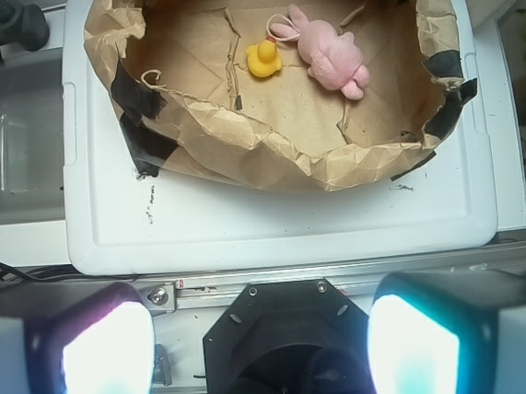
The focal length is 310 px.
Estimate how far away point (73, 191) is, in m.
0.29
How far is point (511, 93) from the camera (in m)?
0.28
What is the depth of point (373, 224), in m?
0.28
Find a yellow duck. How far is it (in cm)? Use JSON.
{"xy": [263, 61], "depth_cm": 27.2}
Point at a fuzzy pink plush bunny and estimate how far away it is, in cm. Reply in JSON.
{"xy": [333, 56], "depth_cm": 25.1}
